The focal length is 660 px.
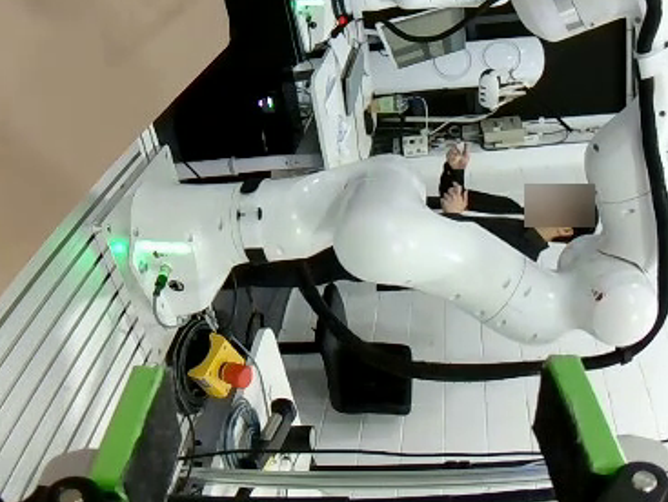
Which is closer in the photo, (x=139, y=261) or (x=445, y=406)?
(x=139, y=261)

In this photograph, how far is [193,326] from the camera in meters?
1.00

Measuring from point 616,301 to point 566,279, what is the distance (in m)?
0.09

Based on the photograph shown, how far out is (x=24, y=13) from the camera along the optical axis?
456mm

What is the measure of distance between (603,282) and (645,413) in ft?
7.52

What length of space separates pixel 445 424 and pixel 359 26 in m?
1.77

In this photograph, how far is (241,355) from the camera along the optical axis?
3.723 feet

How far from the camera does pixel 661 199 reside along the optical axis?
2.372 feet

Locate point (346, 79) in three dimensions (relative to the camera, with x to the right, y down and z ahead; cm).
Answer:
(4.3, -60.3, 226.1)

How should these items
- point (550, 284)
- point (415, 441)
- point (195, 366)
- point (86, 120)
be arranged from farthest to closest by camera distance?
point (415, 441) → point (195, 366) → point (550, 284) → point (86, 120)

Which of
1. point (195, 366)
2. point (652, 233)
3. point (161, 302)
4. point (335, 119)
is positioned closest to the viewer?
point (652, 233)

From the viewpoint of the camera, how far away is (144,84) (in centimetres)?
65.4

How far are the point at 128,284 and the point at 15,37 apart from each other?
0.45 meters

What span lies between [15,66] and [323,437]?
269.1 centimetres

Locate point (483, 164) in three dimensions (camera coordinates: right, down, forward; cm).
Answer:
(107.1, -61.4, 461.6)

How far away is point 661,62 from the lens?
2.242 ft

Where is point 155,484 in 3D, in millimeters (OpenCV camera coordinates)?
(-34, 45, 119)

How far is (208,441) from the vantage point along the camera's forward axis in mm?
1001

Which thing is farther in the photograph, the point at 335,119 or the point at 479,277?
the point at 335,119

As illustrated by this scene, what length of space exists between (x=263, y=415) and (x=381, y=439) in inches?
71.96

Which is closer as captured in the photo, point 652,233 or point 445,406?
point 652,233

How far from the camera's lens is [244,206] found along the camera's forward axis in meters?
0.84

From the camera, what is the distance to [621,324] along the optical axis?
2.469ft
